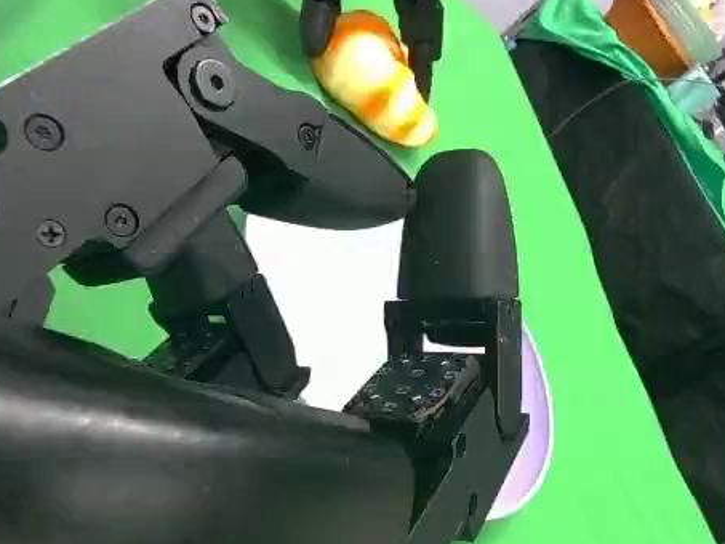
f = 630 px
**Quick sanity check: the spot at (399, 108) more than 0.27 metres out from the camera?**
Yes.

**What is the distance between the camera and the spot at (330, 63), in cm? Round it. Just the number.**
39

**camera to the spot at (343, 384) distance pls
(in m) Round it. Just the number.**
0.26

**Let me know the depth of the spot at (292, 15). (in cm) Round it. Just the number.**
43

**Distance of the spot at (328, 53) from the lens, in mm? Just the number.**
392

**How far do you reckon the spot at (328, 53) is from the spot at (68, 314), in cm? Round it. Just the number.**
24

